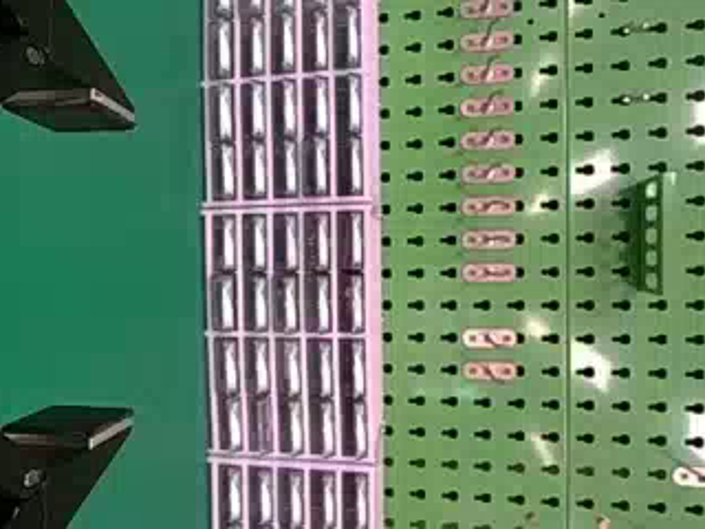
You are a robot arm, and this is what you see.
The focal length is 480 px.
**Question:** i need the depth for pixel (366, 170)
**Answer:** Looks like 59.7 cm.

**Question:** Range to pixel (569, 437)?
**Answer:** It's roughly 70.5 cm from the lens.

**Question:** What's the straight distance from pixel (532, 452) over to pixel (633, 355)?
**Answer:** It comes to 20.6 cm.

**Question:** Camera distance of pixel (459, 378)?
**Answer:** It's roughly 73.0 cm from the lens.

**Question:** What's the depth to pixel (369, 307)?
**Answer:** Close to 60.7 cm.

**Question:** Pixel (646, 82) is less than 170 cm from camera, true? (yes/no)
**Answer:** Yes

